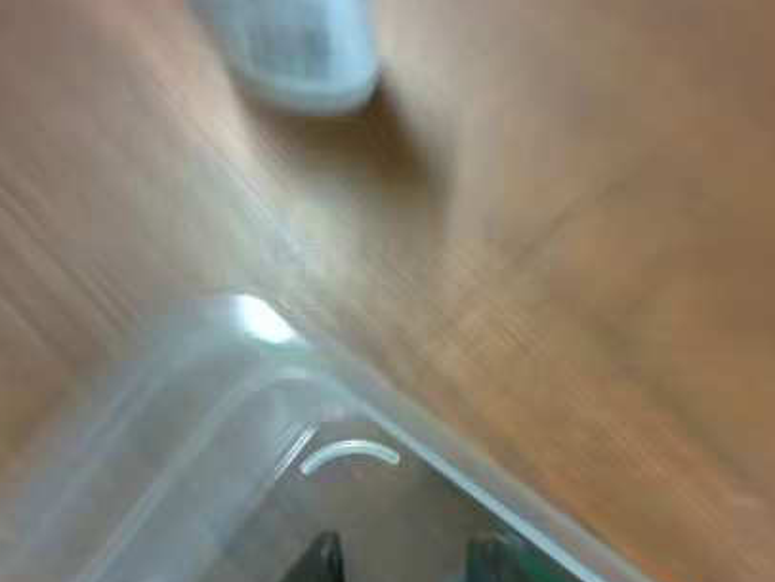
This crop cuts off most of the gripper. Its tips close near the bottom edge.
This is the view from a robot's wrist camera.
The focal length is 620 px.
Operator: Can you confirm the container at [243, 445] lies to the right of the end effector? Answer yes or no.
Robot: No.
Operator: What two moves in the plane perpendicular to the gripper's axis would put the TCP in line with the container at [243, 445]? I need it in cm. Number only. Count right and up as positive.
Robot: [-6.1, -4.9]
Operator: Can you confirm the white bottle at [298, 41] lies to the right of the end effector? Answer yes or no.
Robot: No.
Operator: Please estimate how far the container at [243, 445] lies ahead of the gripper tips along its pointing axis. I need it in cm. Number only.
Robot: 10.2
